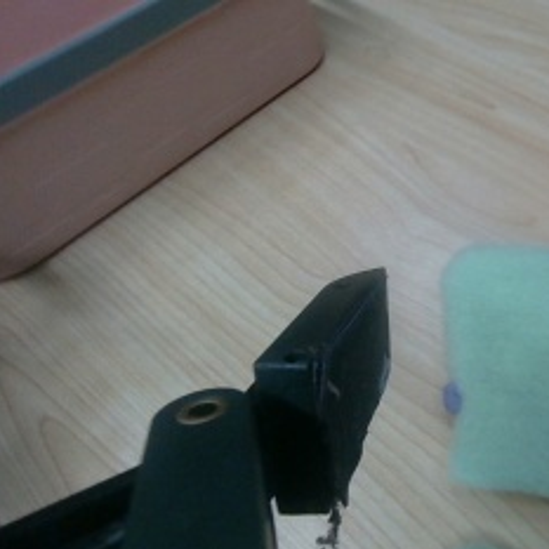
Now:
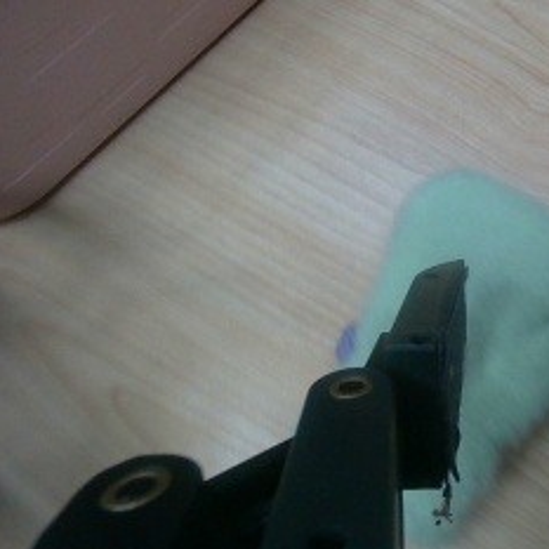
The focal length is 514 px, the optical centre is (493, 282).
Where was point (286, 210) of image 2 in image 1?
[206, 293]
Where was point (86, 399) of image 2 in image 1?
[21, 422]
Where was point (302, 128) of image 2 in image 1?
[235, 230]
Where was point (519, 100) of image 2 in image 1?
[401, 224]
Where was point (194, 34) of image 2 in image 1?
[172, 153]
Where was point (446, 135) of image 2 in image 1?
[339, 246]
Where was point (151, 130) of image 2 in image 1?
[127, 221]
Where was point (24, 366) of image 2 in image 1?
out of view
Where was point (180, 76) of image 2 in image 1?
[158, 181]
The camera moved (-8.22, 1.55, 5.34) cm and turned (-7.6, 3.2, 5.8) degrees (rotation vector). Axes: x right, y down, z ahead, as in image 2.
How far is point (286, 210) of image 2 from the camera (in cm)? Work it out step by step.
Match in image 1: (206, 293)
Lens distortion: small
Corrected for the turn = (206, 293) rotated by (7.6, -3.2, -5.8) degrees = (166, 256)
Parallax in x = 166 - 286 = -120 px
Pixels from centre = 166 - 493 = -327 px
Depth = (focal length × move right - pixels from centre × move ahead) / parallax = (514 × (-8.22) - (-327) × 5.34) / (-120) = (-4225.08 - (-1746.18)) / (-120) = -2478.9 / (-120) = 20.7 cm
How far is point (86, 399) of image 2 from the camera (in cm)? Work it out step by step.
Match in image 1: (21, 422)
Lens distortion: too large to triangulate
Depth ≈ 17.6 cm
